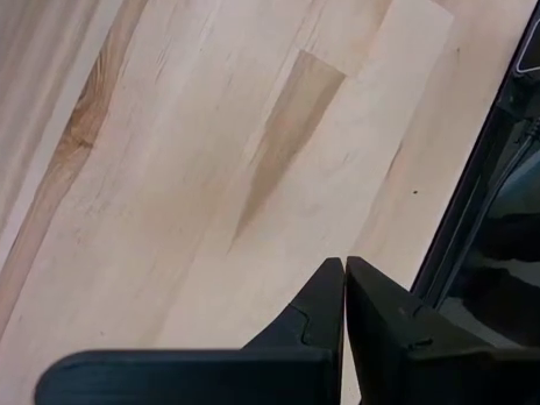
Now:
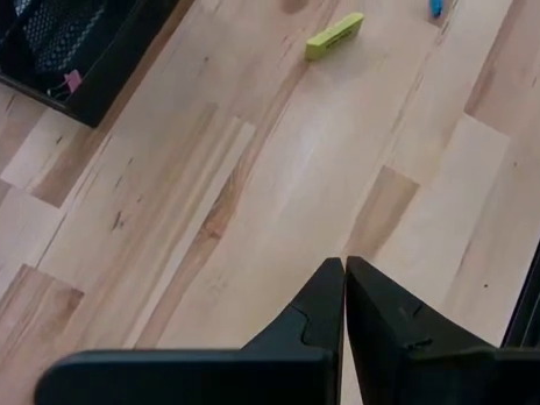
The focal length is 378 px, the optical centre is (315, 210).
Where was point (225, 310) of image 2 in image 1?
[110, 234]
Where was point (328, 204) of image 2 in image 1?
[233, 99]
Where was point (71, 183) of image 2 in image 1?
out of view
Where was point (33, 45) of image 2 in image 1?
out of view
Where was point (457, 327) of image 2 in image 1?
on the gripper
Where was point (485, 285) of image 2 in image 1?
[415, 191]
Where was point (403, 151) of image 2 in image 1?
[326, 31]
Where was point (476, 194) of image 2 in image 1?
[411, 87]
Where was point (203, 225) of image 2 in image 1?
[66, 130]
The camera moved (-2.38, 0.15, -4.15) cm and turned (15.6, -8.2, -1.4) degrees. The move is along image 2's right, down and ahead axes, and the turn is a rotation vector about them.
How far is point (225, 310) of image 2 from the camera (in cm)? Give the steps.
Match in image 1: (110, 234)
Lens distortion: small
Without the rotation = (110, 234) rotated by (-15.6, 8.2, 1.4) degrees = (165, 332)
Parallax in x = 165 - 225 = -60 px
Pixels from centre = 165 - 315 = -150 px
Depth = (focal length * move right - pixels from centre * move ahead) / parallax = (378 * (-2.38) - (-150) * (-4.15)) / (-60) = (-899.64 - 622.5) / (-60) = -1522.14 / (-60) = 25.4 cm
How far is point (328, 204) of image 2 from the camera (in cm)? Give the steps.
Match in image 1: (233, 99)
Lens distortion: small
Without the rotation = (233, 99) rotated by (-15.6, 8.2, 1.4) degrees = (292, 205)
Parallax in x = 292 - 328 = -36 px
Pixels from centre = 292 - 315 = -23 px
Depth = (focal length * move right - pixels from centre * move ahead) / parallax = (378 * (-2.38) - (-23) * (-4.15)) / (-36) = (-899.64 - 95.45) / (-36) = -995.09 / (-36) = 27.6 cm
